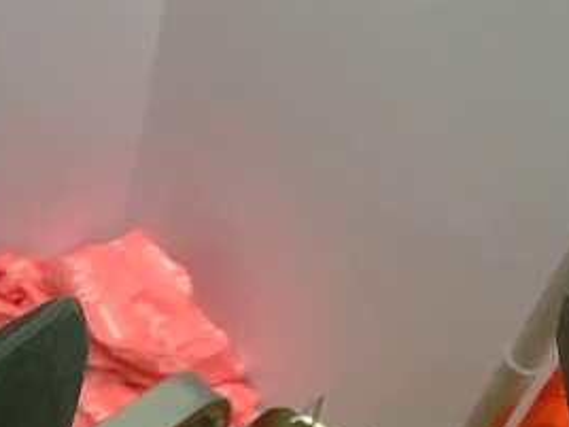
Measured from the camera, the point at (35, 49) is 80.2 centimetres away.
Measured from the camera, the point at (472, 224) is 68.4 centimetres away.
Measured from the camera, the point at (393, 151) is 72.4 centimetres away.
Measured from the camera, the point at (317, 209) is 80.2 centimetres away.
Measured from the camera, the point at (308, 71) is 76.9 centimetres away.
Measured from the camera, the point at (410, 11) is 67.7 centimetres away.
